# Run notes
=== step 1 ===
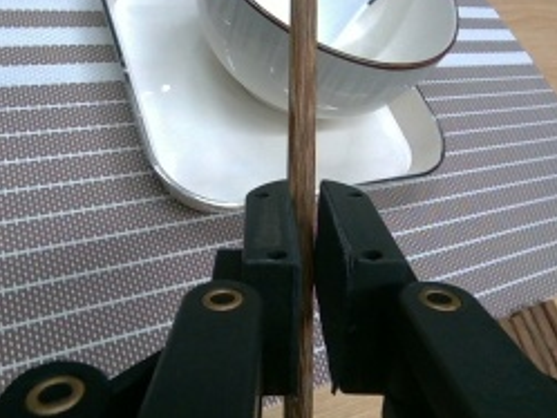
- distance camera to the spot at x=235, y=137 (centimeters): 22
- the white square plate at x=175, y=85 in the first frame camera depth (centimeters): 22
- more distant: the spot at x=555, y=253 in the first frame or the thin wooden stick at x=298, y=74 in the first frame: spot at x=555, y=253 in the first frame
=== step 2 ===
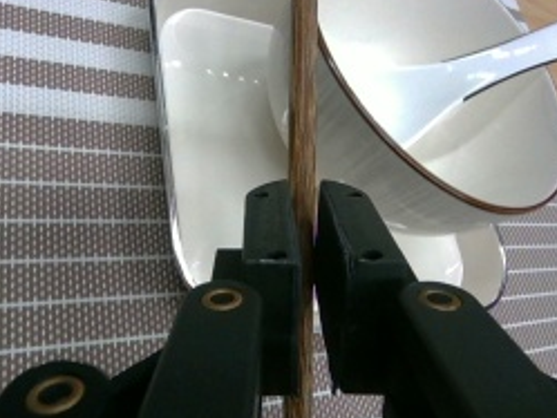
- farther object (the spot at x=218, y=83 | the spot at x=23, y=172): spot at x=218, y=83
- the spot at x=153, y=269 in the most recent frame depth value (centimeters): 16
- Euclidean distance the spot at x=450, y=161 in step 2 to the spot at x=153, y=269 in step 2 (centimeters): 14
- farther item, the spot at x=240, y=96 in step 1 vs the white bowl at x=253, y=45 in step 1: spot at x=240, y=96 in step 1
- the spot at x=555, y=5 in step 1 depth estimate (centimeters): 41
